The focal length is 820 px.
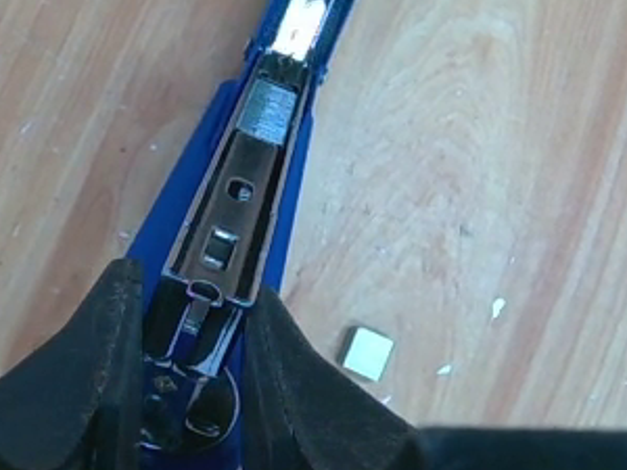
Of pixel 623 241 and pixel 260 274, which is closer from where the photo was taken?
pixel 260 274

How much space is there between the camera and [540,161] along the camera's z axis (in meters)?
0.278

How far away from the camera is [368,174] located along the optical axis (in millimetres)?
267

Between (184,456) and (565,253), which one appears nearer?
(184,456)

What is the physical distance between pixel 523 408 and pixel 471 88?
0.339 ft

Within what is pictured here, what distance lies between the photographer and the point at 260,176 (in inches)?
6.99

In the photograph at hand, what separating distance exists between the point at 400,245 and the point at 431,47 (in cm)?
6.7

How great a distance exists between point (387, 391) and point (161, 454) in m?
0.137

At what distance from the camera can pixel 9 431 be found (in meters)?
0.075

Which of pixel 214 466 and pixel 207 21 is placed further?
pixel 207 21

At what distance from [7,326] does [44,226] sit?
0.107 ft

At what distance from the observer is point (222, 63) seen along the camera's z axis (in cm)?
26.1

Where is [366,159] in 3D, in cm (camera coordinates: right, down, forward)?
(1.6, -2.4, 26.7)

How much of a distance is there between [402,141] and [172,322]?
145 millimetres

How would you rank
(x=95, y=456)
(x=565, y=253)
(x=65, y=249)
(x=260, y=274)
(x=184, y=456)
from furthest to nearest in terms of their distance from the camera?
(x=565, y=253)
(x=65, y=249)
(x=260, y=274)
(x=184, y=456)
(x=95, y=456)

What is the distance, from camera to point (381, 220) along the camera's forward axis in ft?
0.873

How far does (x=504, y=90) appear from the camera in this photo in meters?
0.278

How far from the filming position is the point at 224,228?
161 mm

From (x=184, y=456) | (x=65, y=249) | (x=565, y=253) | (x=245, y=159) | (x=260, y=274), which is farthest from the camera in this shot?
(x=565, y=253)

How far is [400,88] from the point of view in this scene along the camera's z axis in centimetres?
27.2

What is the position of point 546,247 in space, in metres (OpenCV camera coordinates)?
(0.074, 0.004, 0.275)

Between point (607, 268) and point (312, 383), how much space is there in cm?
20.5

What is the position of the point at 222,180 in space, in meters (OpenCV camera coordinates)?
(-0.019, -0.011, 0.171)
